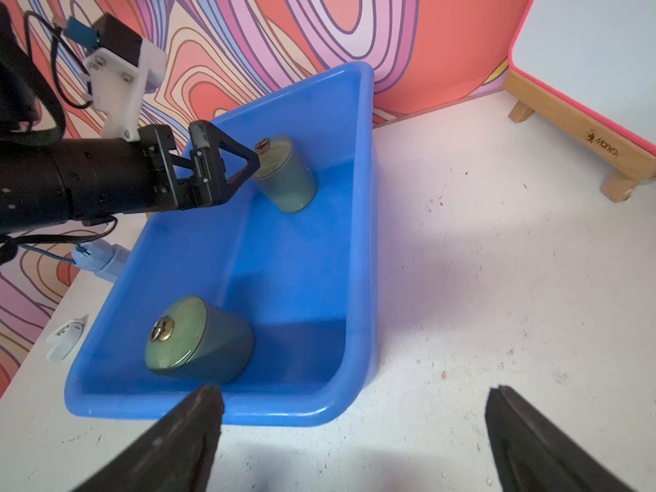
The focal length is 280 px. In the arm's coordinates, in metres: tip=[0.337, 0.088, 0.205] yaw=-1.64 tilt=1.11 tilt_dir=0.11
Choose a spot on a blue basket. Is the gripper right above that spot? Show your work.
Blue basket: at (288, 270)
Going straight down, the gripper lands at: (433, 436)
Error right in the image ≈ -0.180 m
Error up in the image ≈ 0.191 m
Image right, in the arm's axes = (cos(yaw), sin(yaw)) = (cos(-1.64), sin(-1.64)) = (-0.069, -0.998)
Image up, in the arm's axes = (-sin(yaw), cos(yaw)) = (0.998, -0.069)
Move = error right * image right + error up * image up = -0.180 * (-0.069, -0.998) + 0.191 * (0.998, -0.069) = (0.203, 0.166) m
Target = tip + move = (0.337, 0.088) + (0.203, 0.166) = (0.540, 0.254) m
Length of the move = sqrt(0.203^2 + 0.166^2) = 0.262 m
Lined up (within 0.02 m)? 0.262 >= 0.02, so no
